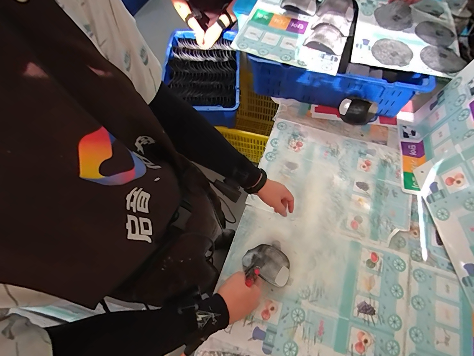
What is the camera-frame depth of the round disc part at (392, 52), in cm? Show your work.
Opposite edges: (371, 48), (412, 57)
Physical size parallel to the image plane: about 15.4 cm
Apparent size = sqrt((412 - 371)^2 + (57 - 48)^2) = 42 px
Focal length: about 230 px
Depth = focal length * physical size / apparent size = 230 * 15.4 / 42 = 84.3 cm
